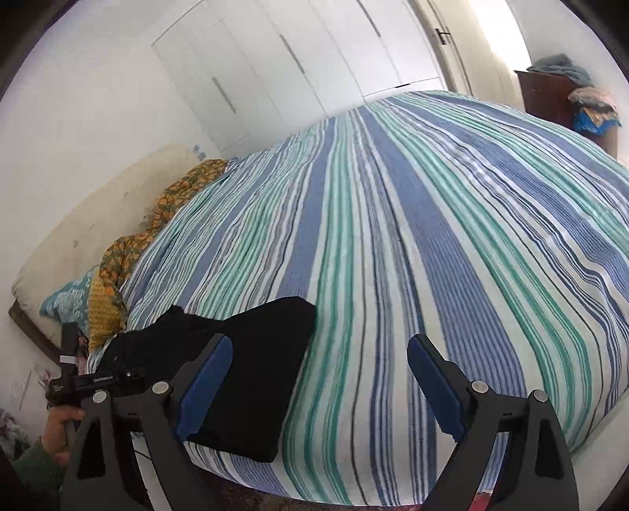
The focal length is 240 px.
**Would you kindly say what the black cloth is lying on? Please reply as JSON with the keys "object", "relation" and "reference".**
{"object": "black cloth", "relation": "on", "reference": "bed"}

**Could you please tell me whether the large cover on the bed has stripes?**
Yes, the bed cover is striped.

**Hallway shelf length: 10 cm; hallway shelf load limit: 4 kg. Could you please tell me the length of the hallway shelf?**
10 cm

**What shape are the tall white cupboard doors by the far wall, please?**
Tall rectangles

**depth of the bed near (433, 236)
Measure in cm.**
28.8 centimetres

